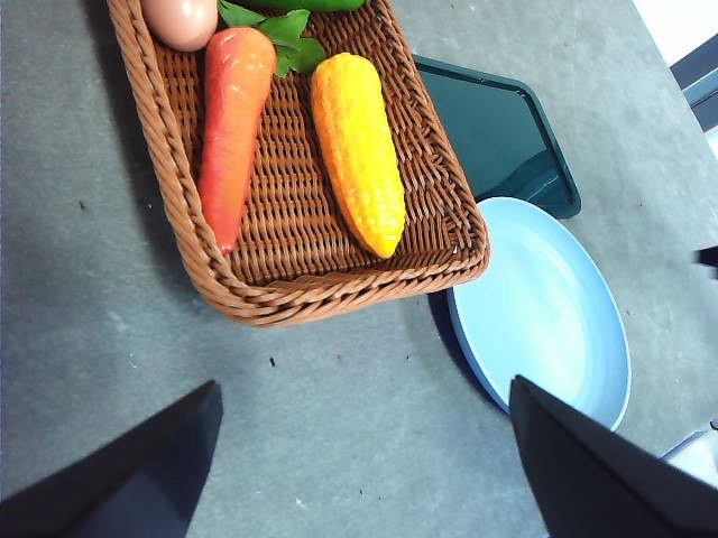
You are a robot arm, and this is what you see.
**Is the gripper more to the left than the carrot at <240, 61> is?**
no

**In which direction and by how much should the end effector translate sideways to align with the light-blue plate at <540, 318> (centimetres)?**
My estimate is 14.5 centimetres to the right.

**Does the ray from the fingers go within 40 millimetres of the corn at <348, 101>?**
no

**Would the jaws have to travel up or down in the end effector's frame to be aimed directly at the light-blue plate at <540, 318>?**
Shift down.

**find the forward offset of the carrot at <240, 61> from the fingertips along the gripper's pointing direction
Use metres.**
0.208 metres.

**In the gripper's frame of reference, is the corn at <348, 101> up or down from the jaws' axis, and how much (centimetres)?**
For the arm to point straight at the corn at <348, 101>, its up/down shift in the gripper's own frame is 5.8 centimetres up.

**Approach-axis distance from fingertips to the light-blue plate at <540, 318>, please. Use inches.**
Approximately 11.3 inches.

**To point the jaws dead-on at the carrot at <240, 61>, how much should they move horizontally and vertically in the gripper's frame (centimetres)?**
It's 7.3 centimetres to the left and 8.0 centimetres up.

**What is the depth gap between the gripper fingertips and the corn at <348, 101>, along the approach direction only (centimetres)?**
Around 23.2 centimetres to go.

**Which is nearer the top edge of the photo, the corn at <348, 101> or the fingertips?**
The corn at <348, 101> is nearer the top of the photo than the fingertips.

